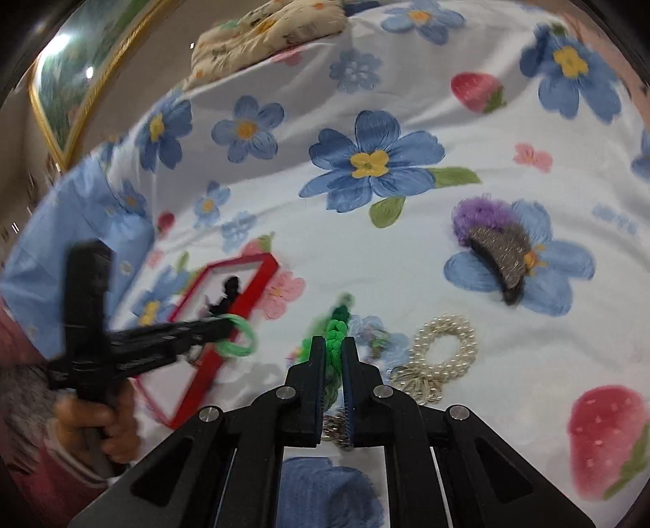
<question>Estimate the distance between the camera and the spot at (x=472, y=278). Report lengths in cm. Reply in plain English.</question>
<answer>Somewhere near 22.2cm.</answer>
<question>Between the spot at (x=475, y=175) and the spot at (x=278, y=187), which is nearer the lens? Reply in plain English.</question>
<answer>It looks like the spot at (x=475, y=175) is nearer.</answer>
<question>how far away is the spot at (x=472, y=278) from the spot at (x=278, y=187)
Report lengths in cm. Reply in plain English.</question>
<answer>That's roughly 44.2cm.</answer>
<question>Pick the farther one: the spot at (x=507, y=110) or the spot at (x=284, y=85). Reply in plain English.</question>
<answer>Farther: the spot at (x=284, y=85)</answer>
